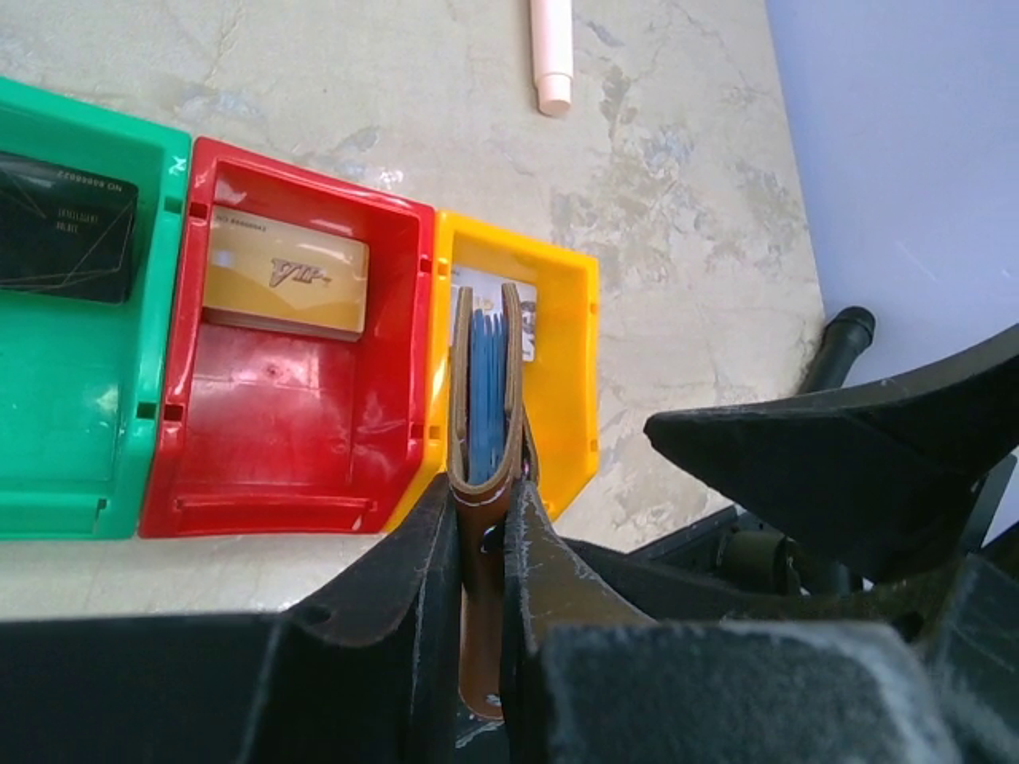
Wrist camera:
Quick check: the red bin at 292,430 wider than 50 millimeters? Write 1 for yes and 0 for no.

1

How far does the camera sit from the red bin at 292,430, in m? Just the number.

0.355

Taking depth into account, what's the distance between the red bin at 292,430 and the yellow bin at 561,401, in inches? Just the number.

6.5

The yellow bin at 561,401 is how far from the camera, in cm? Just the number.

40.6

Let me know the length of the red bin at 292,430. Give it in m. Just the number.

0.178

